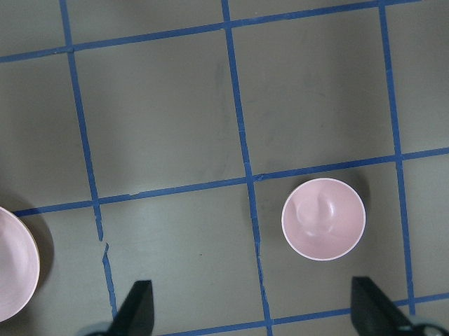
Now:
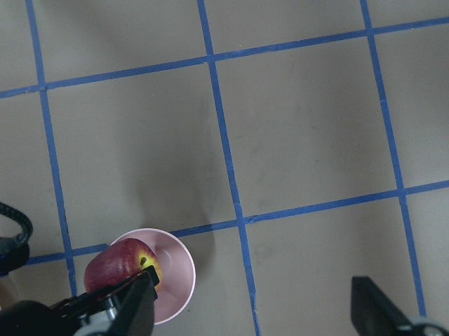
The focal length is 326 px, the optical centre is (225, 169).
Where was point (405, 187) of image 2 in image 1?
[402, 153]
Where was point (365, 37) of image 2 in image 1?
[377, 8]
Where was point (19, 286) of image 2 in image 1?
[52, 228]
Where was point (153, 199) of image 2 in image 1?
[171, 156]
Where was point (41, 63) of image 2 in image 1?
[68, 25]
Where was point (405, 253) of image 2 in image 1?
[397, 213]
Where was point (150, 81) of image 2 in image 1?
[170, 45]
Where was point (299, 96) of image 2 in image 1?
[310, 64]
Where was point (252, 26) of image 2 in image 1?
out of view
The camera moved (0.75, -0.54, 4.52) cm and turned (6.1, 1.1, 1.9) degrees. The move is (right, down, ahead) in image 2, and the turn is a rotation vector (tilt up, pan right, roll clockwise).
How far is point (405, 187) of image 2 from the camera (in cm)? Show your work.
In image 1: (402, 153)
Lens distortion: small
Without the rotation = (402, 153) rotated by (-6.1, -1.1, -1.9) degrees = (394, 182)
Shift in x = 394 − 405 = -11 px
Pixels from centre = 394 − 225 = 169 px
Depth = (focal length × move right − pixels from centre × move ahead) ÷ shift = (326 × 0.75 − 169 × 4.52) ÷ (-11) = (244.5 − 763.88) ÷ (-11) = -519.38 ÷ (-11) = 47.2 cm
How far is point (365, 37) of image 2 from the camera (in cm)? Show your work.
In image 1: (377, 8)
Lens distortion: small
Without the rotation = (377, 8) rotated by (-6.1, -1.1, -1.9) degrees = (358, 46)
Shift in y = 46 − 37 = 9 px, too small to triangulate
Depth by eye ≈ 47.1 cm
